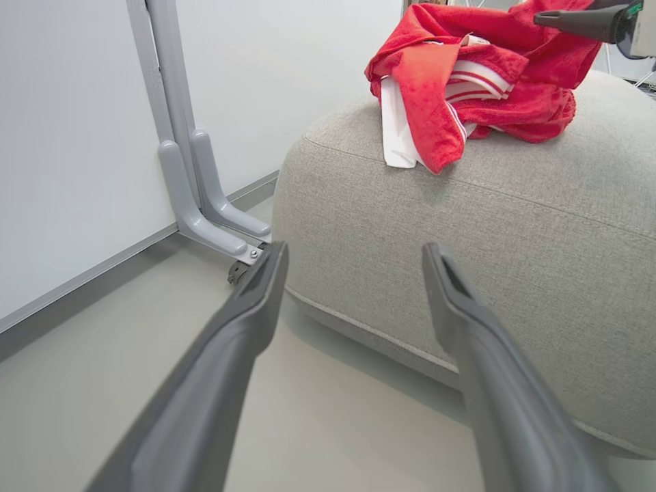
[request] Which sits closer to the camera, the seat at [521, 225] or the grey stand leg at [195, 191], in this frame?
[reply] the seat
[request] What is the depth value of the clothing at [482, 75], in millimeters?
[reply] ~310mm
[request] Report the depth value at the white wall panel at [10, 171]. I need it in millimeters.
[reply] ~416mm
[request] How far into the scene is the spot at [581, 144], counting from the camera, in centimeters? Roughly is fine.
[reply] ~33cm
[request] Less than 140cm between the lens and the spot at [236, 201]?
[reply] yes
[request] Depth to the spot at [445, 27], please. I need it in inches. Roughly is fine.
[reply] ~13in
